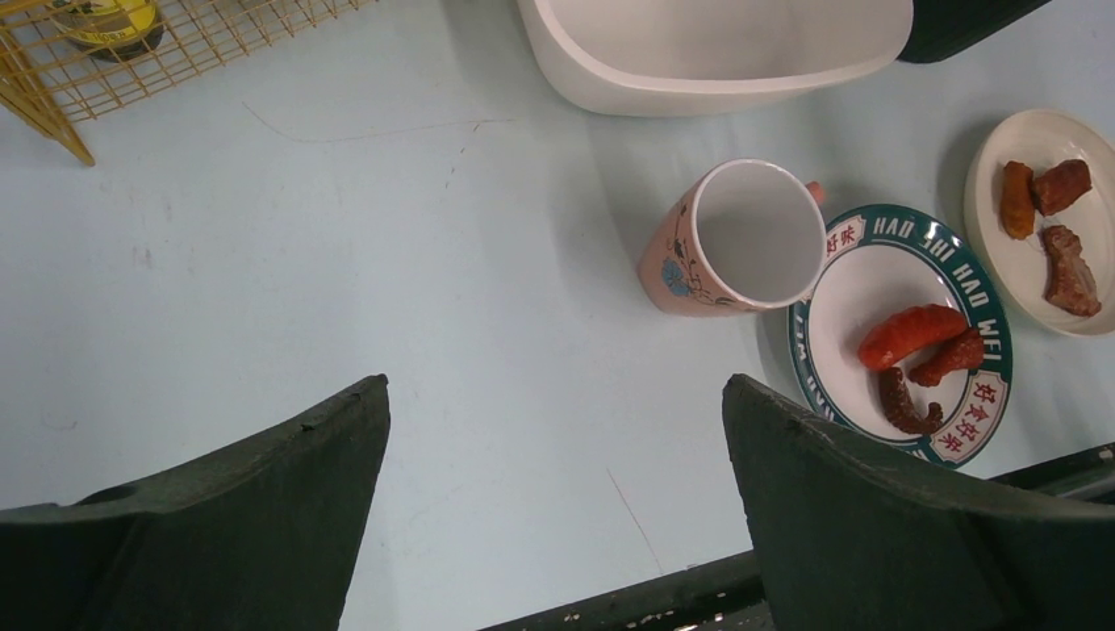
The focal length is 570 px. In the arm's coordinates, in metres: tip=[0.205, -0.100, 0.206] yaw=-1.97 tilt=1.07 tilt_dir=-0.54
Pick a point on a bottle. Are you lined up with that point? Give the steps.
Bottle: pixel (113, 26)
Spot straight below the gripper: (475, 405)
Offset right in the image: about -0.182 m
Offset up in the image: about 0.175 m
Image right, in the arm's axes = (cos(yaw), sin(yaw)) = (cos(-1.97), sin(-1.97)) = (-0.389, -0.921)
Image up, in the arm's axes = (-sin(yaw), cos(yaw)) = (0.921, -0.389)
Move = offset right * image right + offset up * image up = -0.182 * (-0.389, -0.921) + 0.175 * (0.921, -0.389) = (0.232, 0.100) m
Target = tip + move = (0.205, -0.100) + (0.232, 0.100) = (0.437, 0.000) m
Distance to move = sqrt(0.232^2 + 0.100^2) = 0.253 m
Lined up (within 0.02 m)? 0.253 >= 0.02, so no
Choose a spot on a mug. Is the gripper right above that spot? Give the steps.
Mug: pixel (733, 257)
Spot straight below the gripper: (475, 405)
Offset right in the image: about 0.161 m
Offset up in the image: about 0.096 m
Image right, in the arm's axes = (cos(yaw), sin(yaw)) = (cos(-1.97), sin(-1.97)) = (-0.389, -0.921)
Image up, in the arm's axes = (-sin(yaw), cos(yaw)) = (0.921, -0.389)
Move = offset right * image right + offset up * image up = 0.161 * (-0.389, -0.921) + 0.096 * (0.921, -0.389) = (0.026, -0.186) m
Target = tip + move = (0.205, -0.100) + (0.026, -0.186) = (0.231, -0.286) m
Distance to move = sqrt(0.026^2 + (-0.186)^2) = 0.188 m
Lined up (within 0.02 m)? 0.188 >= 0.02, so no
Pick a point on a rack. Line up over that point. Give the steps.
Rack: pixel (63, 86)
Spot straight below the gripper: (475, 405)
Offset right in the image: about -0.233 m
Offset up in the image: about 0.174 m
Image right, in the arm's axes = (cos(yaw), sin(yaw)) = (cos(-1.97), sin(-1.97)) = (-0.389, -0.921)
Image up, in the arm's axes = (-sin(yaw), cos(yaw)) = (0.921, -0.389)
Move = offset right * image right + offset up * image up = -0.233 * (-0.389, -0.921) + 0.174 * (0.921, -0.389) = (0.251, 0.147) m
Target = tip + move = (0.205, -0.100) + (0.251, 0.147) = (0.456, 0.047) m
Distance to move = sqrt(0.251^2 + 0.147^2) = 0.291 m
Already lined up (within 0.02 m)? 0.291 >= 0.02, so no
